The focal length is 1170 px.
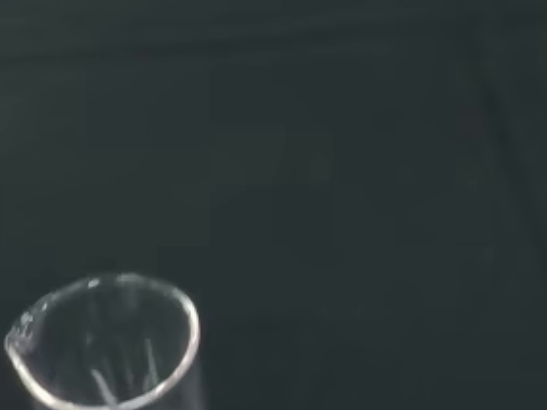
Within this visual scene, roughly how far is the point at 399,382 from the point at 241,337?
2.94 inches

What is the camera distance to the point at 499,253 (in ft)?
1.887

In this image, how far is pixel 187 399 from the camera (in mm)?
426

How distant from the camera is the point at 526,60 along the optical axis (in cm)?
68.6

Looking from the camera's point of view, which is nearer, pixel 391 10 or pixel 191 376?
pixel 191 376

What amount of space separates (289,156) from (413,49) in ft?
0.390

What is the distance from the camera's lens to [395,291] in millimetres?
559

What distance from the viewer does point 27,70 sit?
70.4cm

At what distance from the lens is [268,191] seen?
2.017 feet

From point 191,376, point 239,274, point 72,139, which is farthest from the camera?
point 72,139

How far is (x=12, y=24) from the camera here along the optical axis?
74.1 centimetres

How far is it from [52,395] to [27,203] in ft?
0.636

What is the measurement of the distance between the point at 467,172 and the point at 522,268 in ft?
0.236

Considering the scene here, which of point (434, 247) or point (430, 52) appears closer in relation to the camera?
point (434, 247)

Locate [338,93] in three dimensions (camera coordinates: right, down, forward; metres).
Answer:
(0.037, -0.064, 0.672)

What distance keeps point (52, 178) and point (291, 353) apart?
179mm

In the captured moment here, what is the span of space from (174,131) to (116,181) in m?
0.049

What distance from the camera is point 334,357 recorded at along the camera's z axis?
0.532 metres

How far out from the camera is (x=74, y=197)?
2.029ft

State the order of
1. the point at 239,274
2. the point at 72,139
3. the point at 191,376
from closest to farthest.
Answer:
1. the point at 191,376
2. the point at 239,274
3. the point at 72,139

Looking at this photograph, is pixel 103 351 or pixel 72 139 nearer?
pixel 103 351

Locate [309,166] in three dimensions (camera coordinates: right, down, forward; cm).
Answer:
(1.9, -2.1, 62.8)

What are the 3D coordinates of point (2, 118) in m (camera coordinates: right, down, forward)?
(-0.156, -0.050, 0.672)
